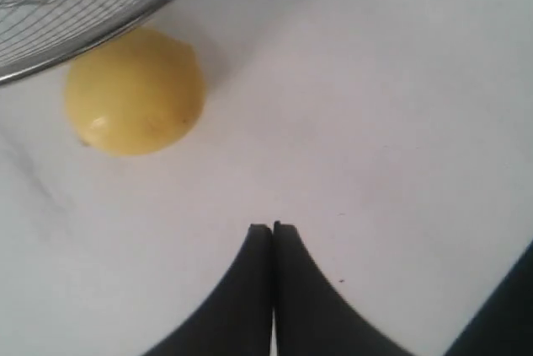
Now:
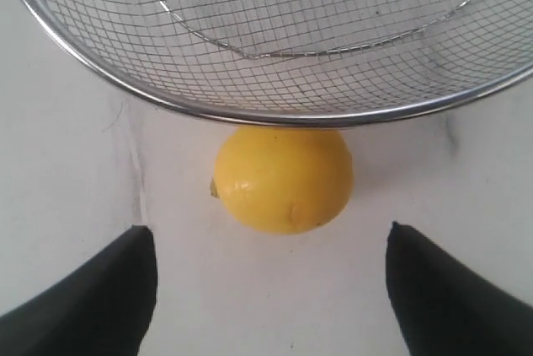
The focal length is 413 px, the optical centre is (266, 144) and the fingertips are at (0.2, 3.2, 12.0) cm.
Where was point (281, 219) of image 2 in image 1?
[148, 134]
